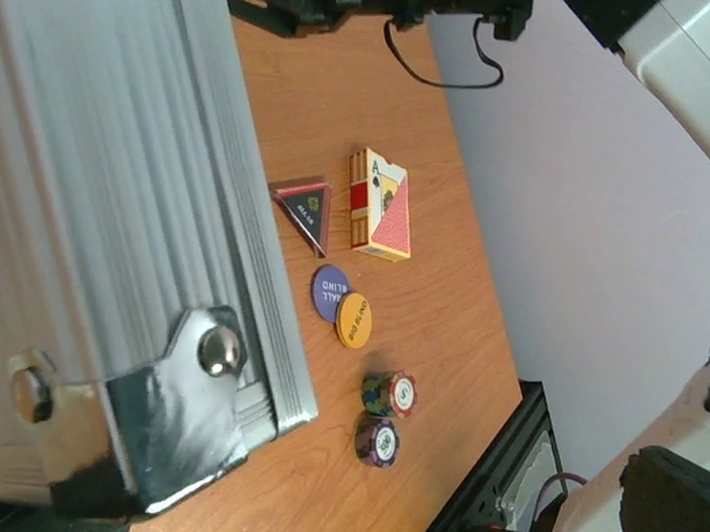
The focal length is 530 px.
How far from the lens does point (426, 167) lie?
1.976 feet

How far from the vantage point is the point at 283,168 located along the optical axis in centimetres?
42.4

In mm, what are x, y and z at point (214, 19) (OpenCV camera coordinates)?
(-19, -34, 74)

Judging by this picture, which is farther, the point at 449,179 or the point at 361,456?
the point at 449,179

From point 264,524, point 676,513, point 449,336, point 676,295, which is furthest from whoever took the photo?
point 676,295

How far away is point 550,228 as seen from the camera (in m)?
0.695

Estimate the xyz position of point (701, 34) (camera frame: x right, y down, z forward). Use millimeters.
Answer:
(159, -107, 242)

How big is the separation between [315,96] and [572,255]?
1.343 ft

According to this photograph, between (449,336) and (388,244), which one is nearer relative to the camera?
(388,244)

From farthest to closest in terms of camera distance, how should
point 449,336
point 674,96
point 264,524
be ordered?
point 449,336
point 264,524
point 674,96

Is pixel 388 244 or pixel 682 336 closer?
pixel 388 244

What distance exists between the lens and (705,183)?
58.5 centimetres

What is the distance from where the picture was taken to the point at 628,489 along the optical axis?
0.090m

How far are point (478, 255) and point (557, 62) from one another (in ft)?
0.823

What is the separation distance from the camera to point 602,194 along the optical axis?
0.649m

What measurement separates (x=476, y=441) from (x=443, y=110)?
0.399 meters

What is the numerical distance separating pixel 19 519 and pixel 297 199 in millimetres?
366

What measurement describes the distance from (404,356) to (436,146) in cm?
26.4

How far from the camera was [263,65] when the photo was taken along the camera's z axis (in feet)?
1.396

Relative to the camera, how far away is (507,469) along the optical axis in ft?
2.078

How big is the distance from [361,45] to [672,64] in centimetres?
34.6

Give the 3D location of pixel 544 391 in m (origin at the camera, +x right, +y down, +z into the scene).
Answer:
(0.276, 0.184, 0.759)

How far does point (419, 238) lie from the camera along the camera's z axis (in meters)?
0.567
